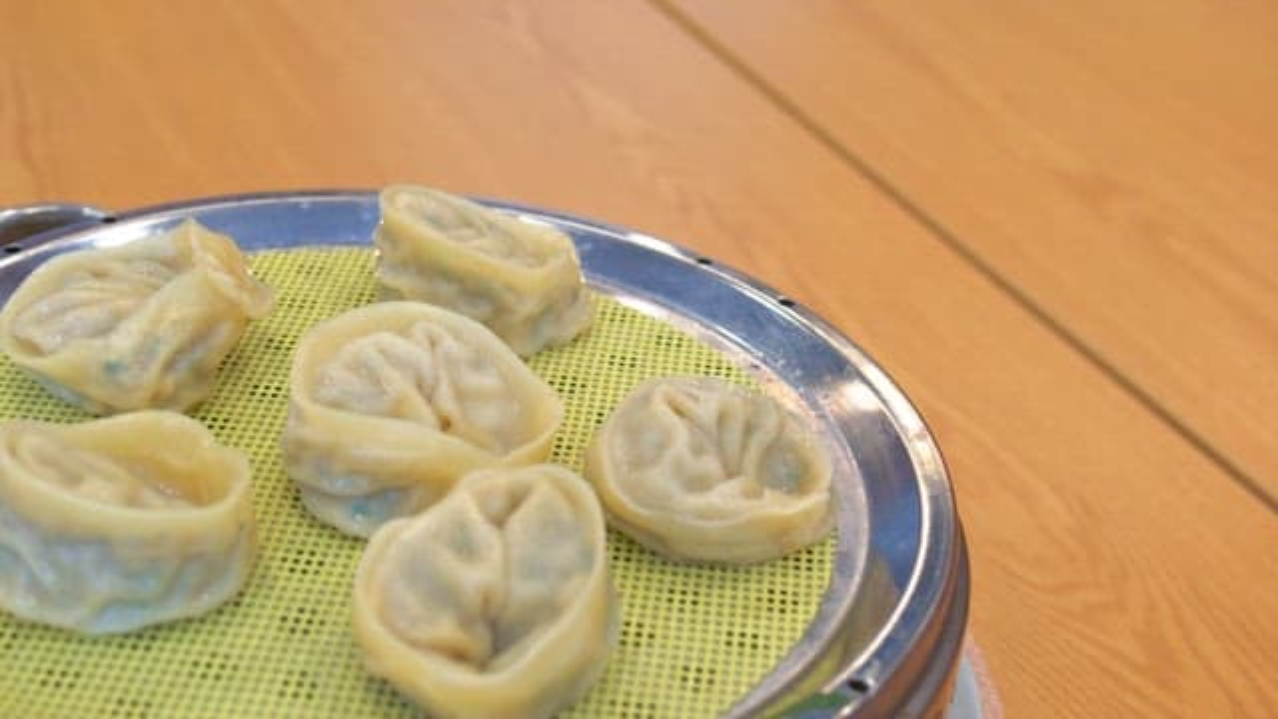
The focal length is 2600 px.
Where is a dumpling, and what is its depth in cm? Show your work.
Pixel: (406, 412)
Edges: (282, 440), (542, 380)
Size in the image = √((542 - 282)² + (440 - 380)²) = 267 px
True size ≈ 5.8 cm
Distance from the camera = focal length · true size / size in the image = 2600 · 5.8 / 267 = 56.5 cm
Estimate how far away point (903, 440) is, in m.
0.58
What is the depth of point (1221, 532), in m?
0.68
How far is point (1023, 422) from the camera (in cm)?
71.9
